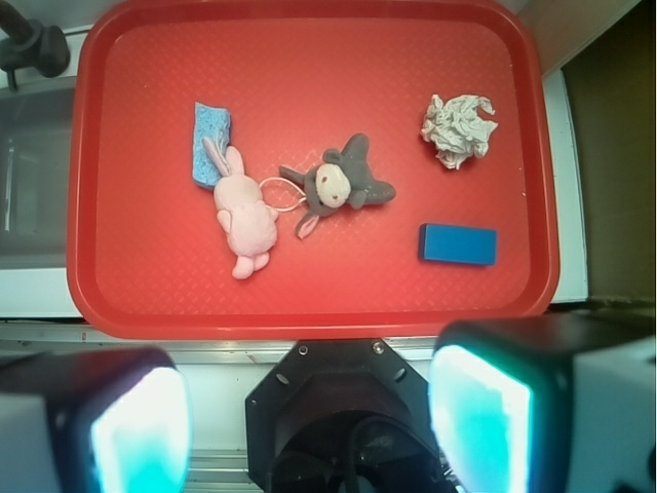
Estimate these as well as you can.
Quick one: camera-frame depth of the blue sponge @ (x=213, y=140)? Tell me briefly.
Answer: I'd estimate 26.8 cm.
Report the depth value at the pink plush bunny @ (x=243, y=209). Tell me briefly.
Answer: It's about 25.4 cm away.
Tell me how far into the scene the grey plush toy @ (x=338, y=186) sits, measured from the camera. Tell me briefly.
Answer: Estimated at 25.4 cm.
